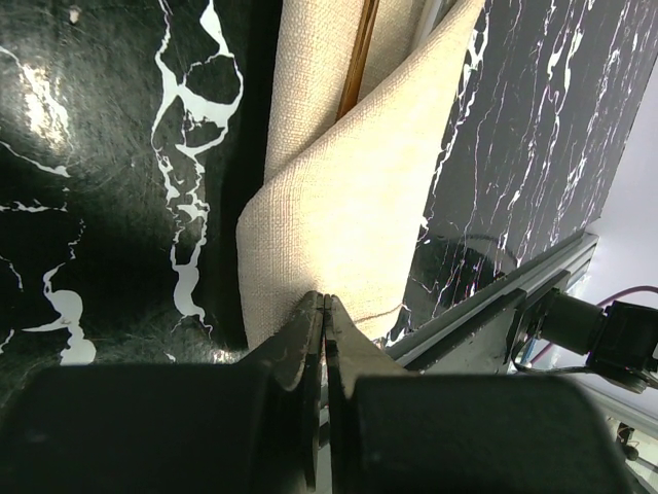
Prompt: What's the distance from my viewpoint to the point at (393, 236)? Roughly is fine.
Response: ~168 mm

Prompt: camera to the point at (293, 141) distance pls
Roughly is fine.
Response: ~122 mm

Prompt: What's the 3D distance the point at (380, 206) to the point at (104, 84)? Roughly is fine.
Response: ~99 mm

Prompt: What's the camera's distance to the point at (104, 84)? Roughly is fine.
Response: ~93 mm

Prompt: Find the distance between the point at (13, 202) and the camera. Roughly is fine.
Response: ~87 mm

